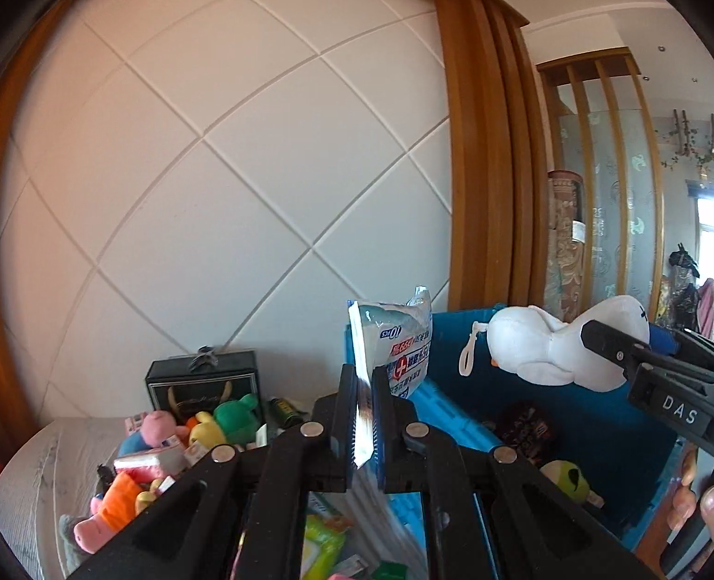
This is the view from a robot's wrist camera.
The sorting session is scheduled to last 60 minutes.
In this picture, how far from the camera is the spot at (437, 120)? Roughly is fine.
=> Relative to the camera, the spot at (437, 120) sits at a depth of 830 millimeters.
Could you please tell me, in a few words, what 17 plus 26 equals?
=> It equals 43
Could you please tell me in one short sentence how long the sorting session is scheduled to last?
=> The sorting session is scheduled to last 60 minutes.
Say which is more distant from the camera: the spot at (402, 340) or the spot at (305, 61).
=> Checking the spot at (402, 340) against the spot at (305, 61), the farther from the camera turns out to be the spot at (305, 61).
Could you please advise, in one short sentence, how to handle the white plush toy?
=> Hold it gently by its soft body and avoid tugging on its loop.
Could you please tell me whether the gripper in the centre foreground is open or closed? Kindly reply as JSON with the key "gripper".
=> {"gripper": "closed"}
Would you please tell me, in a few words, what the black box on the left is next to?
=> A pile of colourful soft toys
